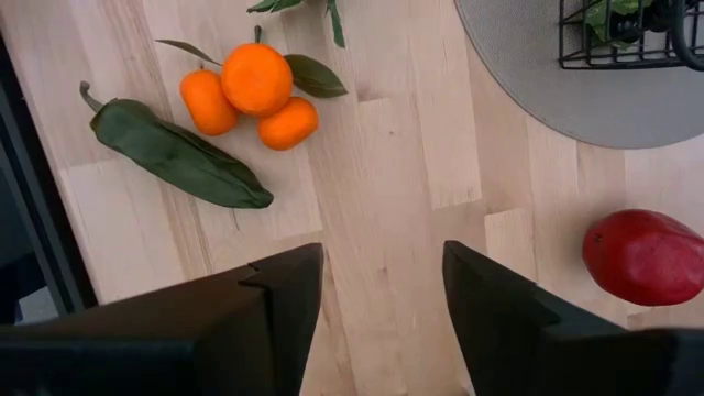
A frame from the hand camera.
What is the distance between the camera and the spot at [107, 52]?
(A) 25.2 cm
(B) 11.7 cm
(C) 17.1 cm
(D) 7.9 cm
A
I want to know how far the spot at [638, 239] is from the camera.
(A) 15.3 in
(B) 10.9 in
B
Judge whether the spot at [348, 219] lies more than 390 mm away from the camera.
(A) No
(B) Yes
A
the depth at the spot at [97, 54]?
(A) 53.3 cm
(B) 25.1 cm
B
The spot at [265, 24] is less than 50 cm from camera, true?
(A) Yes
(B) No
A
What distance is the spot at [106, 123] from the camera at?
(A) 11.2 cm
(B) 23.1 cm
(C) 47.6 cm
B
